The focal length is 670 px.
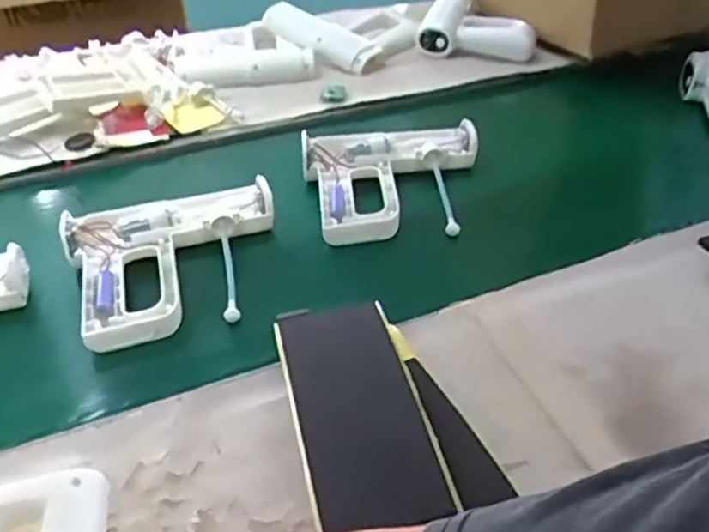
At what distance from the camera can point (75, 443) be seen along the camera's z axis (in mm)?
509

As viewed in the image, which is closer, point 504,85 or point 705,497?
point 705,497

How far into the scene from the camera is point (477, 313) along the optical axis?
0.61m

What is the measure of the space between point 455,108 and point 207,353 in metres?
0.59

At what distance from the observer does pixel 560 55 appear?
1.01m

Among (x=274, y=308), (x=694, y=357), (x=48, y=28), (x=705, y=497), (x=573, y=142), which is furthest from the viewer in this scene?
(x=48, y=28)

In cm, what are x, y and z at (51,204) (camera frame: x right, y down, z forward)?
(-37.5, -7.6, 83.3)

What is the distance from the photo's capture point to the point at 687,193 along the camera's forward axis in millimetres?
816

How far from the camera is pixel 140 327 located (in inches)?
23.50

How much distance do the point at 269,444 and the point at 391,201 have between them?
33.2 centimetres

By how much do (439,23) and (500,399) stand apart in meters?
0.76

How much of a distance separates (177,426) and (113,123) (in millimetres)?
532

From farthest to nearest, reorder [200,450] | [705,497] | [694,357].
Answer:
[694,357] > [200,450] > [705,497]

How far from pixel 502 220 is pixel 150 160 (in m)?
0.45

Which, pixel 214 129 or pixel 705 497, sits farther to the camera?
pixel 214 129

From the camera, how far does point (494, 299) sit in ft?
2.04

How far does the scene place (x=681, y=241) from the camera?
0.69m

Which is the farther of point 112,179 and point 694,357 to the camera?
point 112,179

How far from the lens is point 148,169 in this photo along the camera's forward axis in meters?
0.83

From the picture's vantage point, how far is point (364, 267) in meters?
0.75

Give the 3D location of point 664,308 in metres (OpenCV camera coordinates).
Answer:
(0.288, 0.039, 0.626)

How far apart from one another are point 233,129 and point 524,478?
1.934 feet

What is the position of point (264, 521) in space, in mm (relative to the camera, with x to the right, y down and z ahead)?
(-63, 180, 475)
